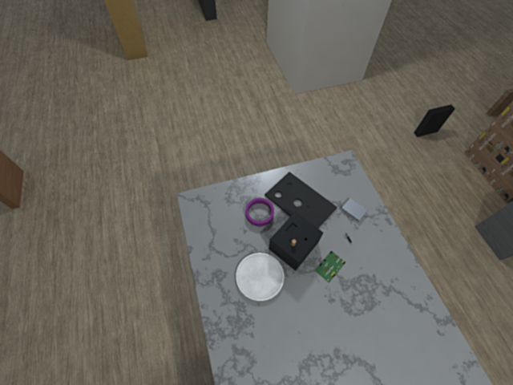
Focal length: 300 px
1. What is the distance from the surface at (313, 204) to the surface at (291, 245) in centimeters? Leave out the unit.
20.9
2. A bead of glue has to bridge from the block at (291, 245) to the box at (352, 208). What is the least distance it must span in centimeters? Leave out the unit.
14.4
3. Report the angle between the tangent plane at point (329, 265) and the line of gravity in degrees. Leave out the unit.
90
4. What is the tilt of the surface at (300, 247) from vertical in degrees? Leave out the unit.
90
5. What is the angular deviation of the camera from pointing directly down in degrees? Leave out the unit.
31
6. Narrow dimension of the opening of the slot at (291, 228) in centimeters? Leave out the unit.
1.9
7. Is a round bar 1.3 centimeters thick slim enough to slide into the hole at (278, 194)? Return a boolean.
true
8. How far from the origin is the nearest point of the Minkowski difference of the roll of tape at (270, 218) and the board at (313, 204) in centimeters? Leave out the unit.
1.6
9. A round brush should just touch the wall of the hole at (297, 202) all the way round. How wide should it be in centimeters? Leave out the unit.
3.0
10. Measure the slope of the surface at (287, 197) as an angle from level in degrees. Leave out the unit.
0
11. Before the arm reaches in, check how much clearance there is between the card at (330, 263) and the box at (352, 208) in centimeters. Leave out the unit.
13.9
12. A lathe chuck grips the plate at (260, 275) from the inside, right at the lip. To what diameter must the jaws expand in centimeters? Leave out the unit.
13.0
